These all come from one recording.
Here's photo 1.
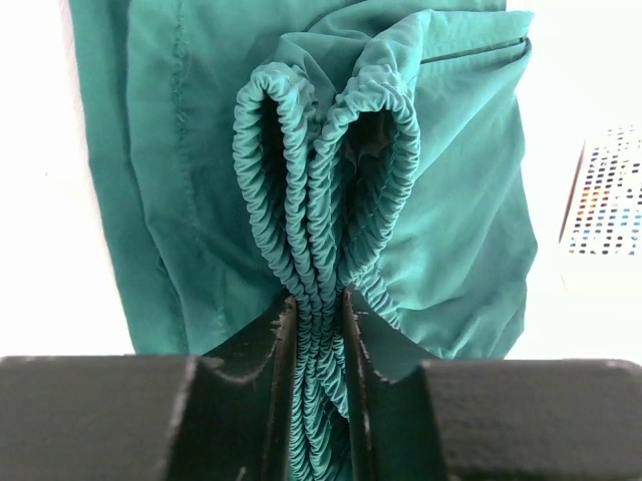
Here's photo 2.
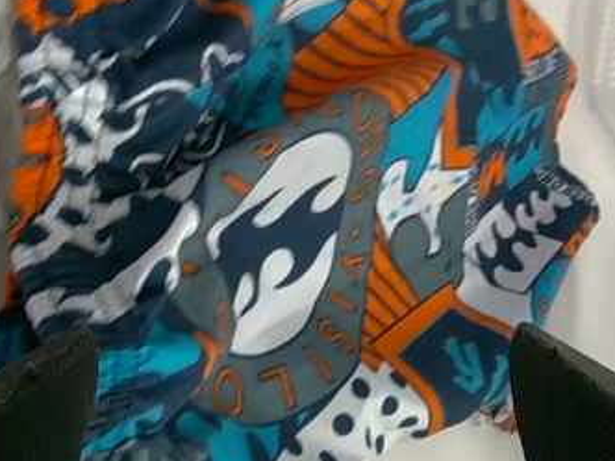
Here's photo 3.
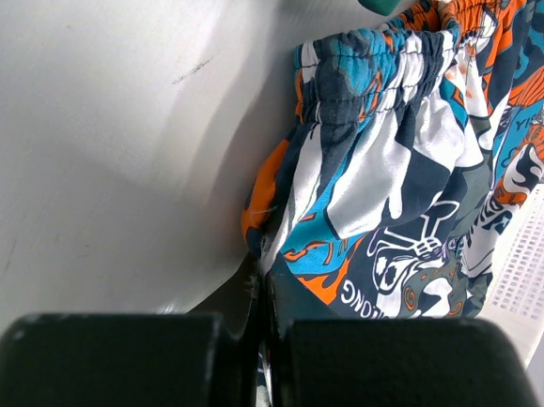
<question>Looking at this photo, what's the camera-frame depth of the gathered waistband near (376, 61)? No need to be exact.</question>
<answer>13 centimeters</answer>
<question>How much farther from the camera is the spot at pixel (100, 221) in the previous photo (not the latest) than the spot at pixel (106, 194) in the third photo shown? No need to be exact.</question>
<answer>14 centimeters</answer>
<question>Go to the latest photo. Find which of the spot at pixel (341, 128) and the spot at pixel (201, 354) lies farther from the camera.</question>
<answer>the spot at pixel (341, 128)</answer>
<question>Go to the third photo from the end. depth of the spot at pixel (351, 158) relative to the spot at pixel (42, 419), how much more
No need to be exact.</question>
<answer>10 centimeters</answer>
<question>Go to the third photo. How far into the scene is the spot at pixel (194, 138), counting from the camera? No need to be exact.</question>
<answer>12 centimeters</answer>
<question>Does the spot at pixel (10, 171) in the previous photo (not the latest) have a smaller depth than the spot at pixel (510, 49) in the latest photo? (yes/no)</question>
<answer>no</answer>
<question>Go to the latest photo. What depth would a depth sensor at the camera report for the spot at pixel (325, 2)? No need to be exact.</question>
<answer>14 centimeters</answer>
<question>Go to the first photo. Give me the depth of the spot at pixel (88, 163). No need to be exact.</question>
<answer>12 centimeters</answer>
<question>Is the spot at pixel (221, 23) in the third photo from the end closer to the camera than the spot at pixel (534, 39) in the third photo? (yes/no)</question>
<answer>yes</answer>
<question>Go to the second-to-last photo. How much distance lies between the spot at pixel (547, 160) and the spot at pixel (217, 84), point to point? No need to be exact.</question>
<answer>36 centimeters</answer>
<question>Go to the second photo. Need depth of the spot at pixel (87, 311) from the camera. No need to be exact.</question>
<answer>22 centimeters</answer>
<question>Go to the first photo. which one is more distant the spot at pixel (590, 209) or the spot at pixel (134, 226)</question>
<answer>the spot at pixel (590, 209)</answer>
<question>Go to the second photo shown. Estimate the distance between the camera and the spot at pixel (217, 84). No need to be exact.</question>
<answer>26 centimeters</answer>
